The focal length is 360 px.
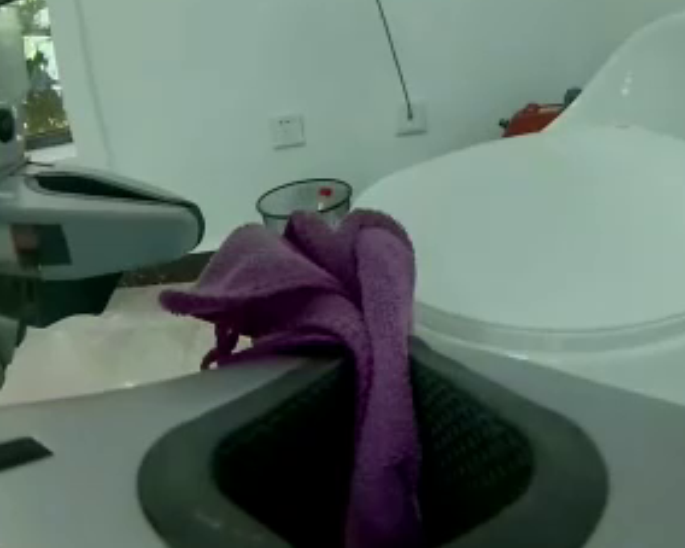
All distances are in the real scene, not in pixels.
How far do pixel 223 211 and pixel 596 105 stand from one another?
912 mm

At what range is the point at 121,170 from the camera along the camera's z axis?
35.84 inches

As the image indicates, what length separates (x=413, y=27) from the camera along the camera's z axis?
75.4 cm

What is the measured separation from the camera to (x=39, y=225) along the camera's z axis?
14.0 cm

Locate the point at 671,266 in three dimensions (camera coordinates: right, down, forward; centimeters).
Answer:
(21.6, 1.0, 19.4)

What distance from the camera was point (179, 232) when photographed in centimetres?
17.9

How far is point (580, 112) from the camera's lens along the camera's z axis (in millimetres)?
447

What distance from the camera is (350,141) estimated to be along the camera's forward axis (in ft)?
2.977

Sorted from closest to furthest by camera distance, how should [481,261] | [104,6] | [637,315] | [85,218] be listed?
[85,218], [637,315], [481,261], [104,6]

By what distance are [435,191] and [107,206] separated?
29.0 cm

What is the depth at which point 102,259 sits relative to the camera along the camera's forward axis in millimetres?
165

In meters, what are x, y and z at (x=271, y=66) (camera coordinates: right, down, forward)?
(-0.188, -0.500, 0.796)

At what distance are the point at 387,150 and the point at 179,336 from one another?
70.3cm

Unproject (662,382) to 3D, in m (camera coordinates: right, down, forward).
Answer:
(0.197, 0.084, 0.192)

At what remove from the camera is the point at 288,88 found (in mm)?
827

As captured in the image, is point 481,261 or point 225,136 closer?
point 481,261

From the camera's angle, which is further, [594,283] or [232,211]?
[232,211]

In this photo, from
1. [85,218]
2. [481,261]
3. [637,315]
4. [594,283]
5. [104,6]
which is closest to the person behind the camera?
[85,218]

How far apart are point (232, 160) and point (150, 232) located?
821 mm

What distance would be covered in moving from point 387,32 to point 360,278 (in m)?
0.879

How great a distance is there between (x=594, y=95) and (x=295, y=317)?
0.574m

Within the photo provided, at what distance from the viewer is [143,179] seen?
93.0 cm
